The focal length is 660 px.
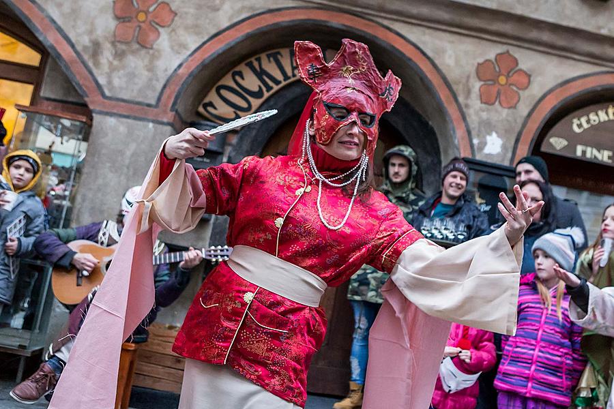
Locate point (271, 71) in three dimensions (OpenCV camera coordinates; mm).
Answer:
(-336, -1245, 6180)

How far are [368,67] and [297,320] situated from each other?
1059 millimetres

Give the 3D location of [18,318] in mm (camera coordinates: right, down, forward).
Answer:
(-2206, 873, 5031)

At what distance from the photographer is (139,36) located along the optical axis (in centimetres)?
582

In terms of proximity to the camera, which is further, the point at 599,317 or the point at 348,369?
the point at 348,369

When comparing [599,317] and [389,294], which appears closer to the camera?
[389,294]

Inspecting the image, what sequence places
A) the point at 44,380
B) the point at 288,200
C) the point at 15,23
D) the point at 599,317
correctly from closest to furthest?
the point at 288,200
the point at 599,317
the point at 44,380
the point at 15,23

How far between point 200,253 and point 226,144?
1744 millimetres

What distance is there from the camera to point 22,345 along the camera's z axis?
4926 mm

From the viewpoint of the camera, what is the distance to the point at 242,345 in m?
2.33

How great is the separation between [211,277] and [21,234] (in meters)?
2.98

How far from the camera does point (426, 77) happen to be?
5938mm

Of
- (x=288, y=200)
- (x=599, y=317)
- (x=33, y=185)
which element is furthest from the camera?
(x=33, y=185)

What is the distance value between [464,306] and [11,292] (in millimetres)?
3726

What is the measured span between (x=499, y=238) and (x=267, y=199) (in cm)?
85

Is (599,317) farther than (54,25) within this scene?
No

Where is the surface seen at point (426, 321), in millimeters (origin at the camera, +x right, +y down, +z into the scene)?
(475, 467, 2629)

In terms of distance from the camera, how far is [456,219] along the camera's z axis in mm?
4676

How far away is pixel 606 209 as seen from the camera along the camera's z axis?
4387mm

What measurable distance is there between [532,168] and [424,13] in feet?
6.41

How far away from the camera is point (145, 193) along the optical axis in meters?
2.44

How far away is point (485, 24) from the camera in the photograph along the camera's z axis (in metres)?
6.02

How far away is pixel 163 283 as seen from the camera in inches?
187
